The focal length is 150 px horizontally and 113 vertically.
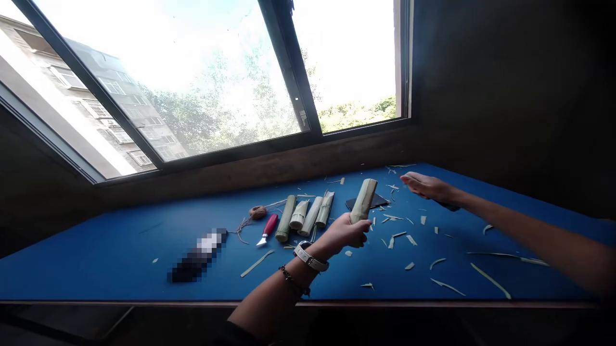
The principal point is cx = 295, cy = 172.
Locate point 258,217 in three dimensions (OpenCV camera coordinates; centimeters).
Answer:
(-13.2, 21.5, 54.5)

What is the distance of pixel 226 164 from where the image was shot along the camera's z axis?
0.866 meters

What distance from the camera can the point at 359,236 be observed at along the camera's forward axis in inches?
10.25

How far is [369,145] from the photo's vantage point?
72.0 centimetres

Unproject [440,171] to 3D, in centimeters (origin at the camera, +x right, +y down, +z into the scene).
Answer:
(60.2, -1.0, 62.5)

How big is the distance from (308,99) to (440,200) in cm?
65.6

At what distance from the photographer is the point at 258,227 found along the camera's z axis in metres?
0.497

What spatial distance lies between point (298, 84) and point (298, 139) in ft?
0.966

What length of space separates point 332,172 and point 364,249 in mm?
523

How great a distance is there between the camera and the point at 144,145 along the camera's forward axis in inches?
34.20

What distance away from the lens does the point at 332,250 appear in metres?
0.246

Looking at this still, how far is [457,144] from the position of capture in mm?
653

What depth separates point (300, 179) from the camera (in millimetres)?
837

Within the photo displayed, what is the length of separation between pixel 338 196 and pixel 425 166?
455 millimetres

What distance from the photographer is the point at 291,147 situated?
765 millimetres

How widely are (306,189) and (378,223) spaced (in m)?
0.356

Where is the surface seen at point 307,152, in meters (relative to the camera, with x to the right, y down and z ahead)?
(0.063, -0.141, 0.772)
